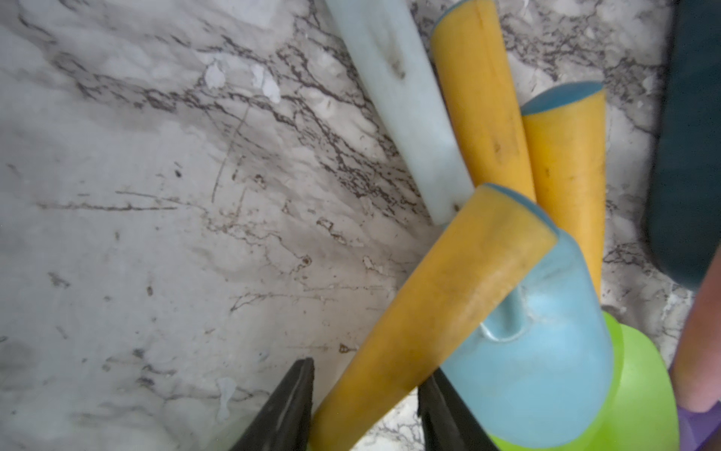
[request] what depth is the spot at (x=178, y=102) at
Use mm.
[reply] 92
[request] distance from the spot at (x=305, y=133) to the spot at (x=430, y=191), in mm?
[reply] 55
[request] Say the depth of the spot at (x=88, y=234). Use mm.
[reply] 87
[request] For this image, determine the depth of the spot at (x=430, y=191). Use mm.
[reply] 89
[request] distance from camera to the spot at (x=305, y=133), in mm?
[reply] 103
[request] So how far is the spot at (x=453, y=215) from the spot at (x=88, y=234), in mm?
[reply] 127
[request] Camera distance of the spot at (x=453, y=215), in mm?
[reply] 89
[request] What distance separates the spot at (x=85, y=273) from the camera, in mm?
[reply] 87
